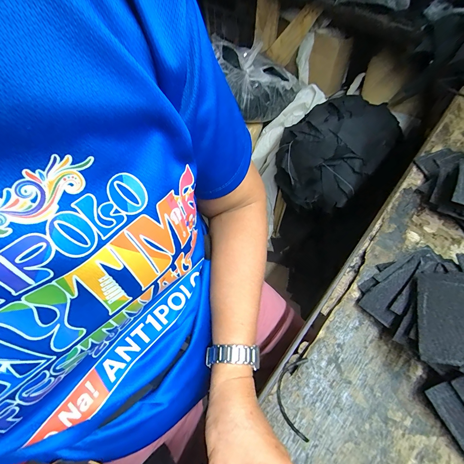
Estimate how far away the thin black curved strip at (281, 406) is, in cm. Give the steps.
Opposite edges: (299, 356), (300, 439)
Actual size ≈ 9.6 cm
Apparent size = √((300 - 299)² + (439 - 356)²) = 83 px
Focal length ≈ 260 px
Distance from the camera = focal length · actual size / apparent size = 260 · 9.6 / 83 = 30.1 cm
